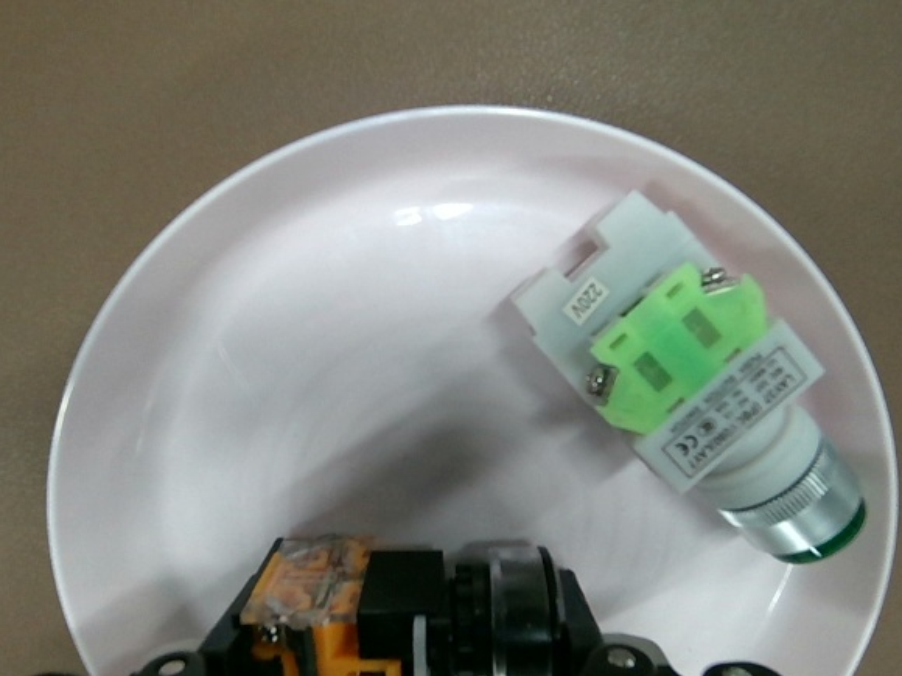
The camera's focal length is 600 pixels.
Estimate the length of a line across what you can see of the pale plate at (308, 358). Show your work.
Real size ≈ 16.9 cm
Edge pixels: (65, 391), (888, 416)
Apparent size = sqrt((888 - 65)^2 + (416 - 391)^2) = 823 px
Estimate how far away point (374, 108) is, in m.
0.132
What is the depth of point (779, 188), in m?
0.135
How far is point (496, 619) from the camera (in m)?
0.122
